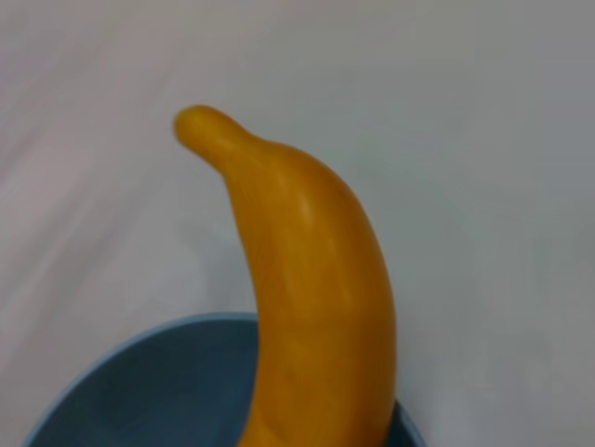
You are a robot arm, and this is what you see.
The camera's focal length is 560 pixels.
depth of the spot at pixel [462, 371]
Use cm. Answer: 23.6
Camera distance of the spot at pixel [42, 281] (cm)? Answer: 29.5
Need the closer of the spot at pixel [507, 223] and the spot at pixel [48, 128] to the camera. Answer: spot at pixel [507, 223]
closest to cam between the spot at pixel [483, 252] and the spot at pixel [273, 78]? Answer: spot at pixel [483, 252]
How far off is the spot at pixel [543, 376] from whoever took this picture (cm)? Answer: 23.0
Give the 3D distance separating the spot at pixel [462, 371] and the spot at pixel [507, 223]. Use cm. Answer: 7.2
